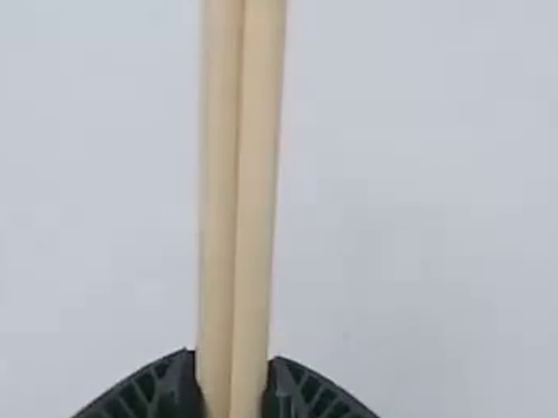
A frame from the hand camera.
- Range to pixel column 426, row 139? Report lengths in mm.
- 361 millimeters
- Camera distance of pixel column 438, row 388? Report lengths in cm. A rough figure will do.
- 42 centimeters
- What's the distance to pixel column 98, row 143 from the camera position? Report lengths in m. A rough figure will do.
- 0.36 meters
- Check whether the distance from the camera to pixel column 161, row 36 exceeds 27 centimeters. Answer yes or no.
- Yes
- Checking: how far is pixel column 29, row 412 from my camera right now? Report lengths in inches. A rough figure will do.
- 17 inches
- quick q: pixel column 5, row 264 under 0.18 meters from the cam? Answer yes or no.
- No
